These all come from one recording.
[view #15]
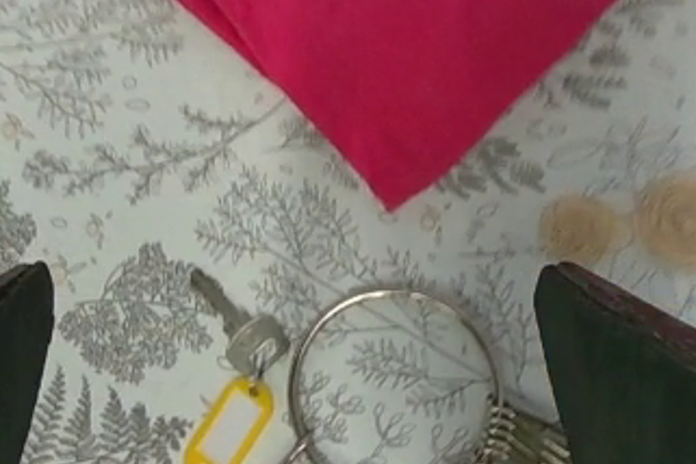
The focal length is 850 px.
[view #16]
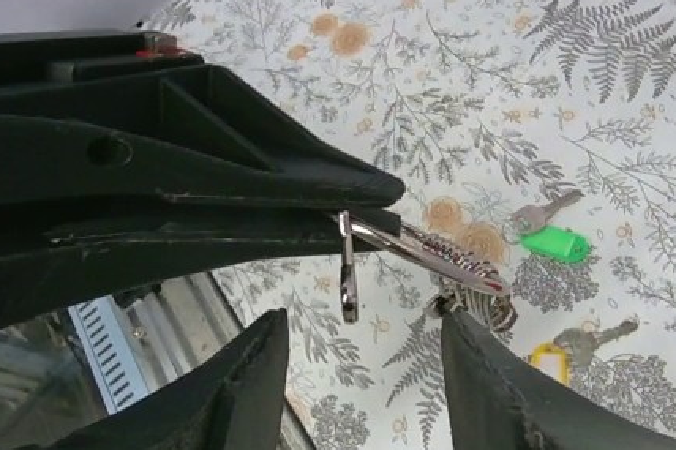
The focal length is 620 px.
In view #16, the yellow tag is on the right.
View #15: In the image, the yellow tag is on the left.
